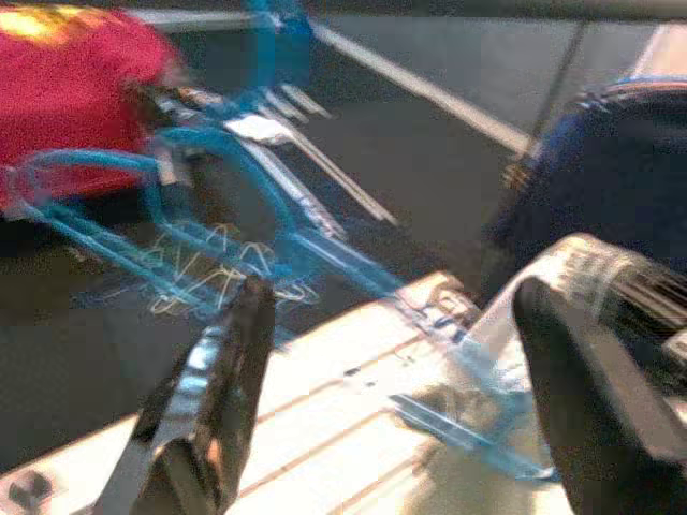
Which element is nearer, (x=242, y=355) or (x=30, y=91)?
(x=242, y=355)

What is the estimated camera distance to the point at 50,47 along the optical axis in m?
1.061

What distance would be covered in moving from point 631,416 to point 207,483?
66 mm

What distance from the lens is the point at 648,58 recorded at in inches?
55.25

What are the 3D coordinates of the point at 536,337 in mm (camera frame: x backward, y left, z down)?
(-96, -41, 18)

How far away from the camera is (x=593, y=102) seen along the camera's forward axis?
65.9 centimetres

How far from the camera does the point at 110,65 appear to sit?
1068mm

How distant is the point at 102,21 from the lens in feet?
3.699

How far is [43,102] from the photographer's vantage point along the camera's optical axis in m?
1.016

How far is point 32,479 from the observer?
0.752 m

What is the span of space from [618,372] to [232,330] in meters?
0.068

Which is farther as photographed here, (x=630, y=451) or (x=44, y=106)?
(x=44, y=106)

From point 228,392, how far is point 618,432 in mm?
63

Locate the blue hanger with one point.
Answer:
[291,230]

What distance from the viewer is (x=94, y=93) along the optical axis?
1064 mm

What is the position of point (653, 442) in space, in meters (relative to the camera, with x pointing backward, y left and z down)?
(-0.064, -0.044, 0.027)
